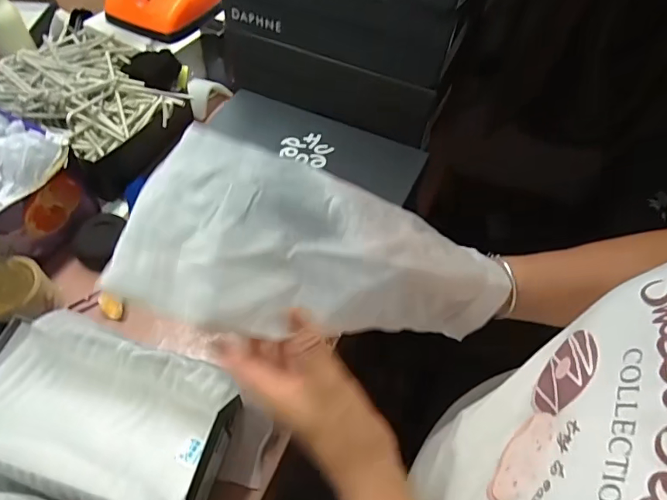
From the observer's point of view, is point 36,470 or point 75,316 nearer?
point 36,470

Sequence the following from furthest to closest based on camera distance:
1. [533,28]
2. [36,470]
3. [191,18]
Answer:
[533,28]
[191,18]
[36,470]

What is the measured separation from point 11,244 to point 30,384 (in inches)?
8.39

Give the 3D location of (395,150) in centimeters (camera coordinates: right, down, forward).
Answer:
(8.2, -13.4, 62.5)

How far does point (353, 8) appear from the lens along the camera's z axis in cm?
51.1

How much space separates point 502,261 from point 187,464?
16.42 inches

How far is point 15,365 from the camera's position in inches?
20.23

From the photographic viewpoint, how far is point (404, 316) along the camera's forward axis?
38.2 cm

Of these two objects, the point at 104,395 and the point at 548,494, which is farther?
the point at 104,395

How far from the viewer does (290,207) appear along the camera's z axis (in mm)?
373

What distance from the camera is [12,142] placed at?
2.015ft

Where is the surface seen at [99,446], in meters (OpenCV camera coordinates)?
(-0.255, 0.214, 0.482)

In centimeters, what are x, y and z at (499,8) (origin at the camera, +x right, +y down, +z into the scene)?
(31.4, -46.0, 90.4)

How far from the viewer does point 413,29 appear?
494mm

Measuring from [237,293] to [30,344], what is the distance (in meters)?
0.349

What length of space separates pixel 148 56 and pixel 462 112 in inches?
28.39

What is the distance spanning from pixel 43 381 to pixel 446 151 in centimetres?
95.4

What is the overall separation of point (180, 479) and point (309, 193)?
363 mm

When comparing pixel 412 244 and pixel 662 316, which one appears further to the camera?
pixel 412 244

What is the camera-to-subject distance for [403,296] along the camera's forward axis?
0.368m

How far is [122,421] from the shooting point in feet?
1.730

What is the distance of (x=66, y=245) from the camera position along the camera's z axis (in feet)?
2.350

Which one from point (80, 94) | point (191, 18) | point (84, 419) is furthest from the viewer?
point (191, 18)
